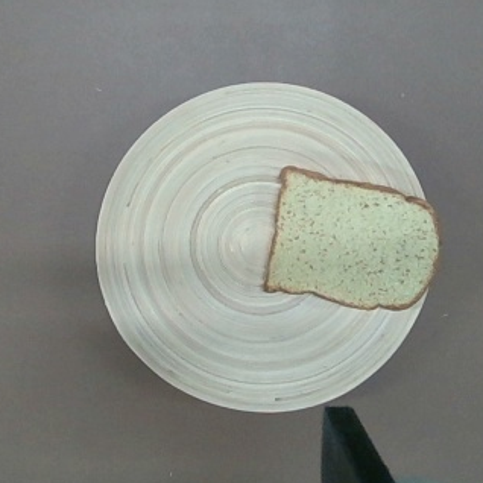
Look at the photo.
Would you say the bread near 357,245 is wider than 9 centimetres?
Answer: yes
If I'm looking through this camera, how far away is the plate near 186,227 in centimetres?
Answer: 55 centimetres
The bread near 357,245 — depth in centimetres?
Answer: 51 centimetres
